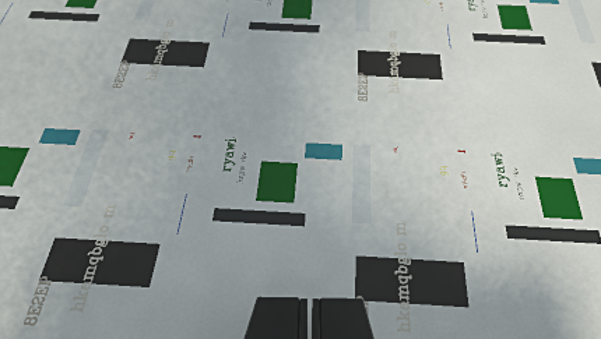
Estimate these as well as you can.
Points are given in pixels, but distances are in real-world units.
Straight-line distance, the point at (442,59) to the point at (426,186)?
Answer: ~0.051 m.
Work out how far the point at (426,186) is from the camera's viewpoint.
Answer: ~0.154 m.
Find the depth of the point at (442,59).
Answer: ~0.183 m.
The point at (587,83) farther than the point at (215,211) by?
Answer: ~0.028 m.
Tell me how far into the scene the point at (4,247) sits, measured from the camera.
Answer: ~0.142 m.
How far is the point at (4,247) to the point at (587,83)?
Answer: ~0.173 m.
